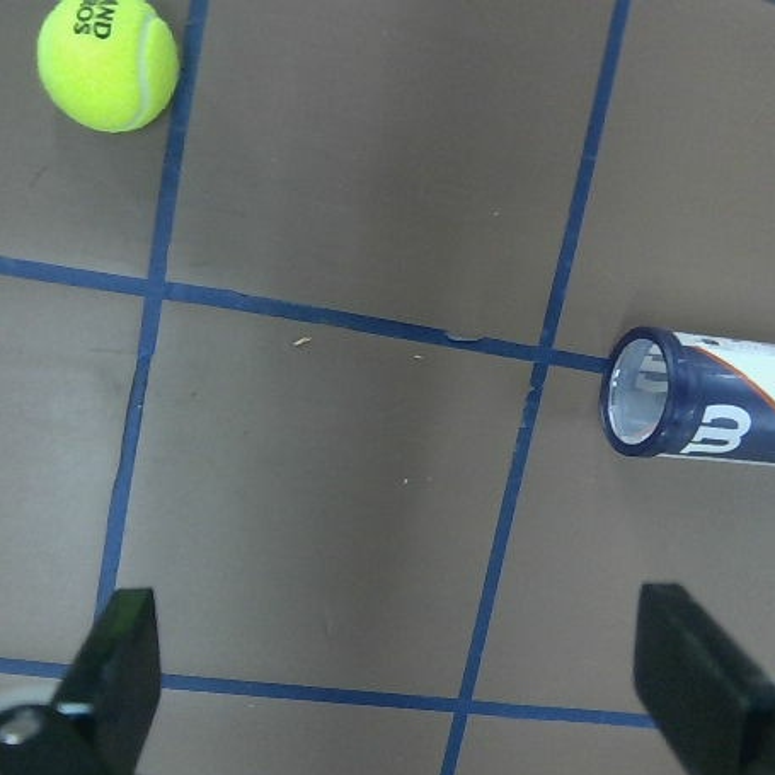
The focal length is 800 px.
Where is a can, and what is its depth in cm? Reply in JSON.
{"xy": [683, 392], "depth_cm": 43.7}
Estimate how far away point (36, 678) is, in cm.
48.3
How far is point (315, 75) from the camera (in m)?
0.45
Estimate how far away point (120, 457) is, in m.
0.47
